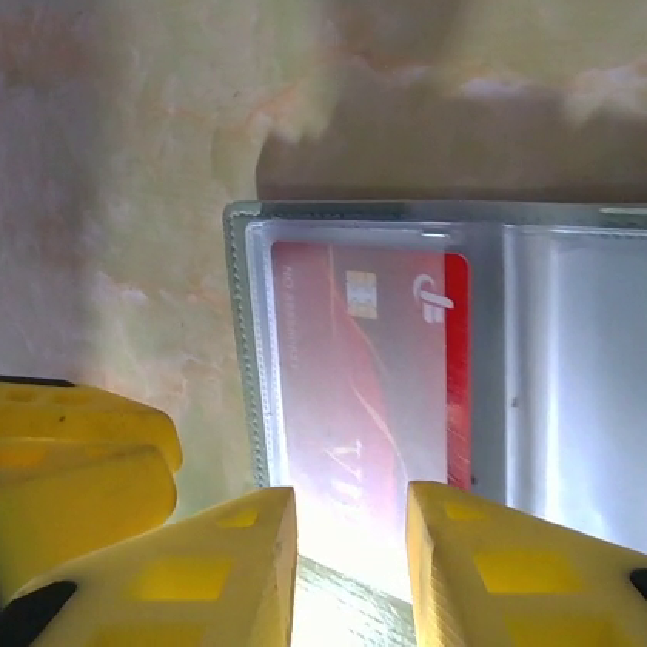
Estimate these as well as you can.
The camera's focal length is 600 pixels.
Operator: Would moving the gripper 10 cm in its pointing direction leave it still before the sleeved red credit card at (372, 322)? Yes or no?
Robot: No.
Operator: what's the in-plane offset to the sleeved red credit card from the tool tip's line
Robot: 0.5 cm to the right / 0.6 cm up.
